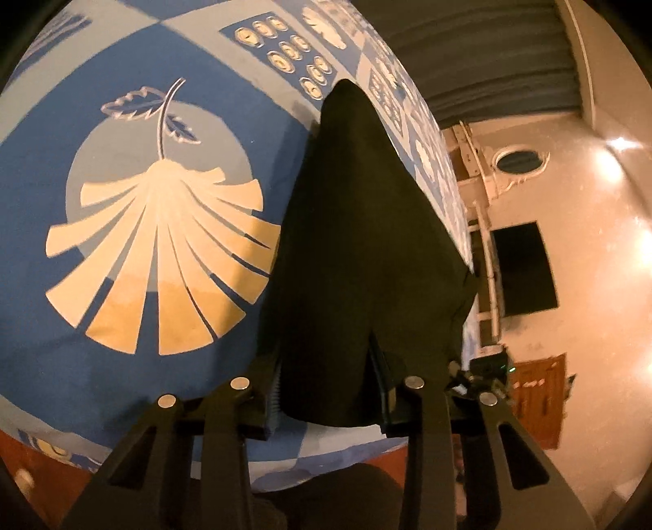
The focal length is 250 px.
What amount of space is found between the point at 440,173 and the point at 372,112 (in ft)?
2.30

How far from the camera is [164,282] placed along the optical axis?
9.0cm

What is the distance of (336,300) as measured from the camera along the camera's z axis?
118 millimetres

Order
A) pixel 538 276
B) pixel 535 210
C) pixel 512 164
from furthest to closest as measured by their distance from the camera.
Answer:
1. pixel 512 164
2. pixel 535 210
3. pixel 538 276

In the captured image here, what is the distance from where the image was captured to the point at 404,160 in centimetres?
42.0

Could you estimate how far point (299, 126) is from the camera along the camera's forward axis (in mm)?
184

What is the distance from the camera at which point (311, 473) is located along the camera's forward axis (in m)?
0.14

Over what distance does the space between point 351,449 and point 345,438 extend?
0.061 feet

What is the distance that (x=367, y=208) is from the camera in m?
0.15

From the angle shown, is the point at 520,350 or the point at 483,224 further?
the point at 483,224

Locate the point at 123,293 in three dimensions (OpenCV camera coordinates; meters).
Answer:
(-0.081, 0.008, 0.075)

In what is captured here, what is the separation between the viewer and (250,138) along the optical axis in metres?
0.14

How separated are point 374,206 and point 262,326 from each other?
103 mm

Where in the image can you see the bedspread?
[82,359]

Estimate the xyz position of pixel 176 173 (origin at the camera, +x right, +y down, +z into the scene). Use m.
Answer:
(-0.074, -0.049, 0.100)

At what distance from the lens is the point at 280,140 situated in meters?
0.16

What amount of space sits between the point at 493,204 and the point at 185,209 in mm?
2822

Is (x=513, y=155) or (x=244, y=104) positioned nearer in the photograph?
(x=244, y=104)
